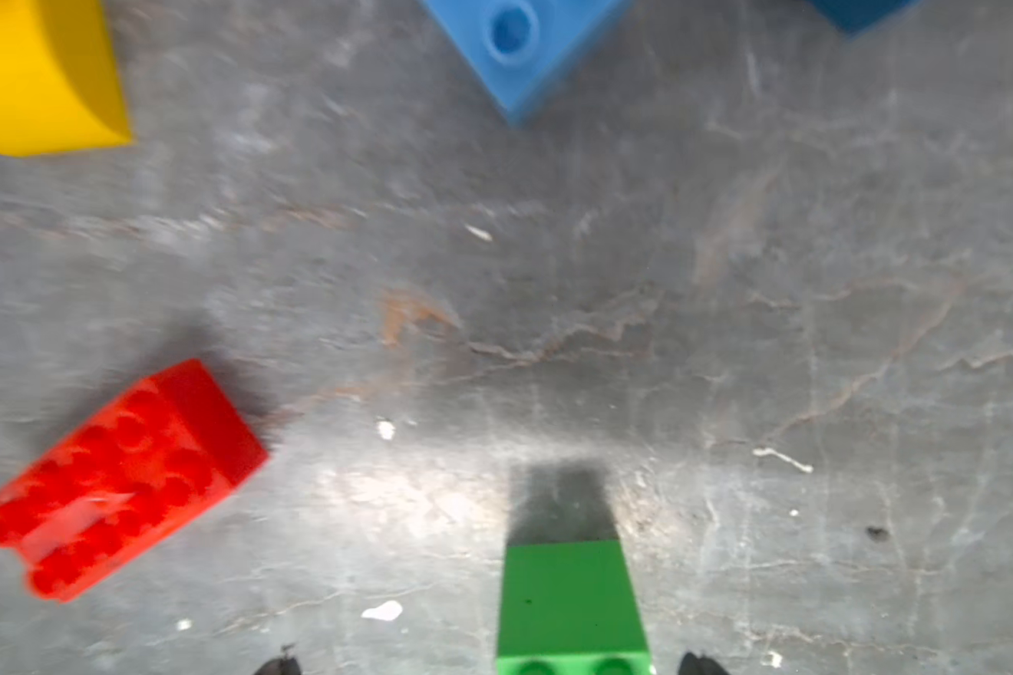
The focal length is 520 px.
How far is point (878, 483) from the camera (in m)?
0.13
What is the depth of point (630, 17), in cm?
10.5
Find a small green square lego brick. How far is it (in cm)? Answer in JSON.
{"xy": [571, 637], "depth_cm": 11.0}
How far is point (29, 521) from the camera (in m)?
0.13
